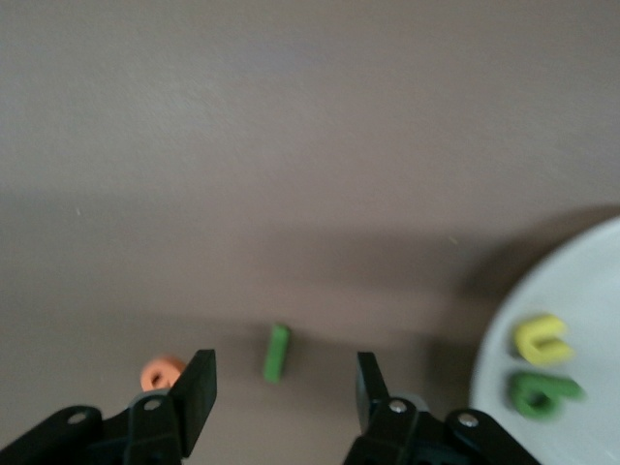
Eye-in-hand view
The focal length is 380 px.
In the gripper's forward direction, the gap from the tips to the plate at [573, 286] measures 1.1 inches.
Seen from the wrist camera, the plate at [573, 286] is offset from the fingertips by 5.7 inches to the right.
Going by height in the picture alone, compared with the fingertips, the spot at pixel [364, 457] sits lower.
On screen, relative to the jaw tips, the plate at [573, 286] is higher.
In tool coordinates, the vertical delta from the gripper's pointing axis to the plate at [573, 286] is 1.2 inches up.
